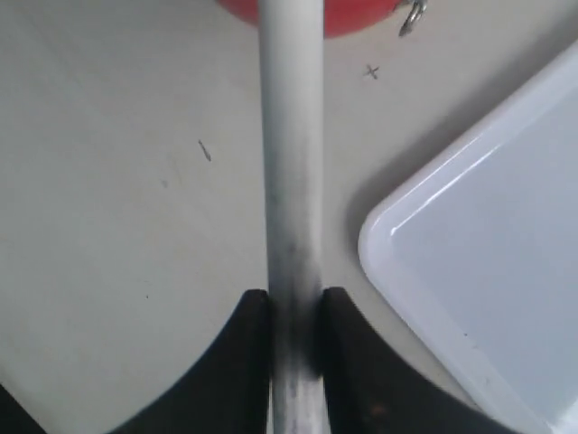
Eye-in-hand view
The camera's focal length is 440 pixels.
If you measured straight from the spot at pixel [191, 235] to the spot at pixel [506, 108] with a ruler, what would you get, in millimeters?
188 millimeters

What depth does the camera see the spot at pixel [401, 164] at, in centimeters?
24.7 centimeters

